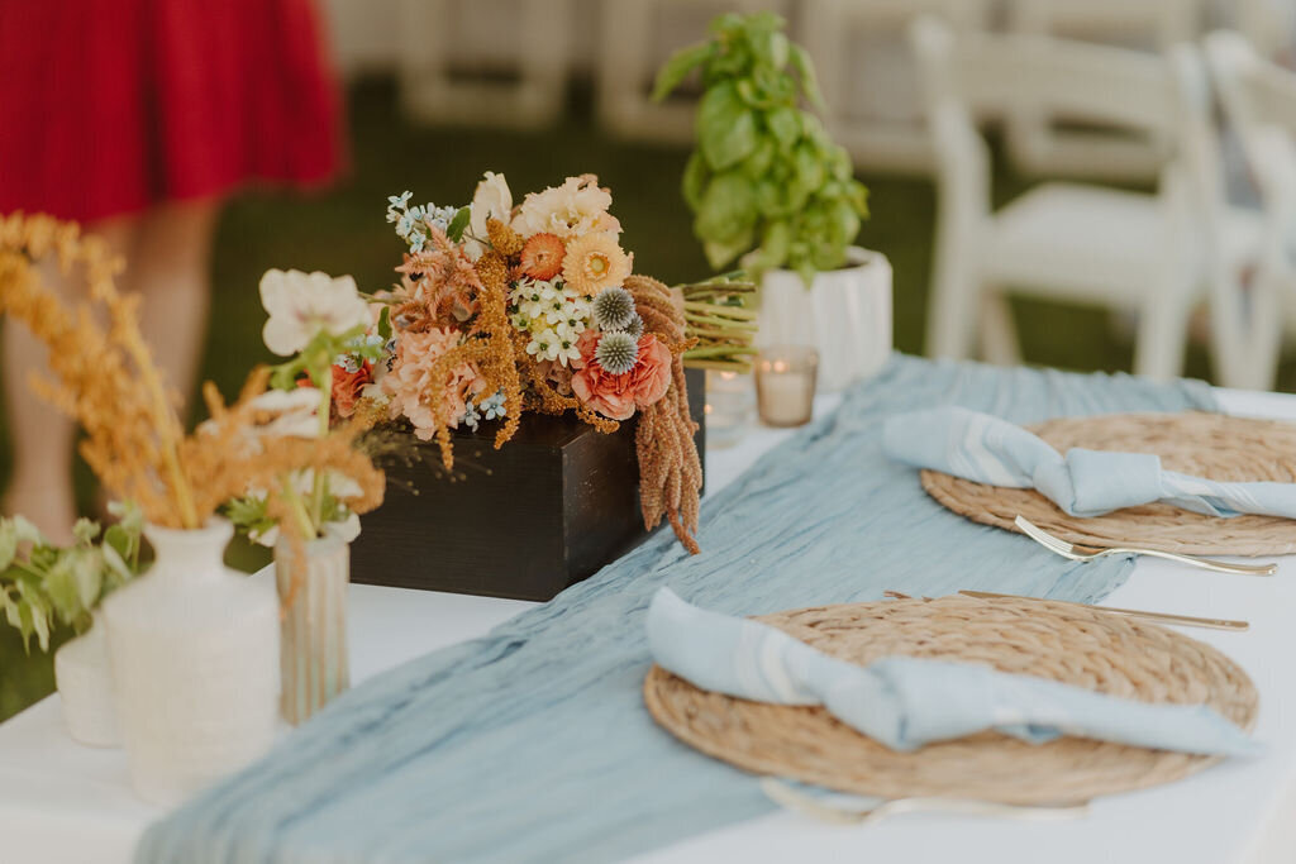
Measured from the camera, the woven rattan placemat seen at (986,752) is 1.38 meters away.
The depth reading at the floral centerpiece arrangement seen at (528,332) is 1.63 meters.
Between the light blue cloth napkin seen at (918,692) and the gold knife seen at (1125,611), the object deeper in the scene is the gold knife.
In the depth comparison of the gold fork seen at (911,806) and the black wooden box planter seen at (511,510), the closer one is the gold fork.
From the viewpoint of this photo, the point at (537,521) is 1.63 meters away.
